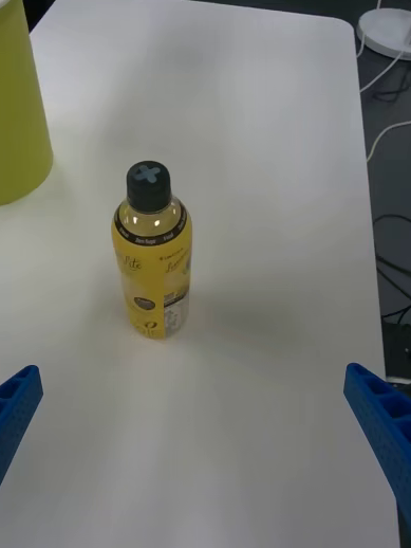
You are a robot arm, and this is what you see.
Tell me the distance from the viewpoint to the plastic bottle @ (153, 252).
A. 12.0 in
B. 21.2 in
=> A. 12.0 in
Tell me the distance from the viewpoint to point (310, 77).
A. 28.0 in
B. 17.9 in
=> A. 28.0 in
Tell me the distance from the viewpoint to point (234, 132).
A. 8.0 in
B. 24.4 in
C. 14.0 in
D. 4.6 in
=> B. 24.4 in
